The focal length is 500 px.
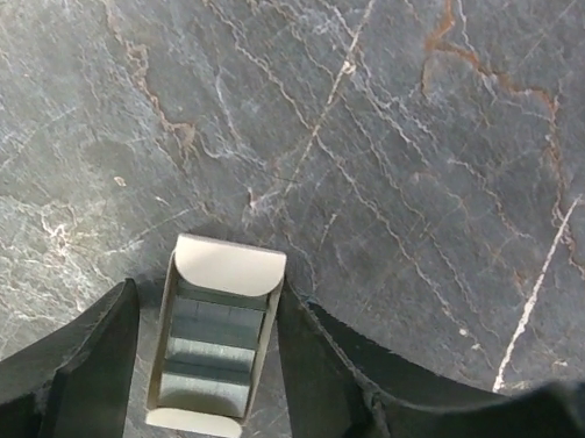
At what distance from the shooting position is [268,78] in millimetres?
134

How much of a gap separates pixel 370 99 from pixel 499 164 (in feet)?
0.135

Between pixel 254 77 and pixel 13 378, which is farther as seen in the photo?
pixel 254 77

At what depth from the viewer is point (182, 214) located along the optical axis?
0.142m

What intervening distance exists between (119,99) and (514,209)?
0.378ft

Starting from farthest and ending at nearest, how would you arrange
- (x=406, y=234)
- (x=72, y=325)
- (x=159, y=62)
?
(x=406, y=234), (x=159, y=62), (x=72, y=325)

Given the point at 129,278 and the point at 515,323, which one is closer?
the point at 129,278

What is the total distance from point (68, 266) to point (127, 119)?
0.048 meters

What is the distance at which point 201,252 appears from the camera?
0.132 meters

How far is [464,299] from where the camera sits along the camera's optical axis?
0.531 feet

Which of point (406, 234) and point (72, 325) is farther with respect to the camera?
point (406, 234)

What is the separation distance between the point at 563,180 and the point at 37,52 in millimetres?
148

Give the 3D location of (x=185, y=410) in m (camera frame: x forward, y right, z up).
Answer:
(0.144, -0.032, -0.057)

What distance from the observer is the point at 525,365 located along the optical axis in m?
0.172

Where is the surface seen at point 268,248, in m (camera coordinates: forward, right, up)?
(0.148, -0.008, -0.009)

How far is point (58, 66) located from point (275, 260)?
0.077 m

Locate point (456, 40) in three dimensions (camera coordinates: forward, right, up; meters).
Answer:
(0.138, 0.041, 0.046)

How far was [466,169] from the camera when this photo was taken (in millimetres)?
149

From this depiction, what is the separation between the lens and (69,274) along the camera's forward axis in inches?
5.62

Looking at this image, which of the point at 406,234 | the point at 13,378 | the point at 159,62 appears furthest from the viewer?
the point at 406,234

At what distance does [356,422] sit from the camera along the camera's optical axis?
69mm

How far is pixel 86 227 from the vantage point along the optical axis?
13.9cm

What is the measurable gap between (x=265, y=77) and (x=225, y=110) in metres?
0.014
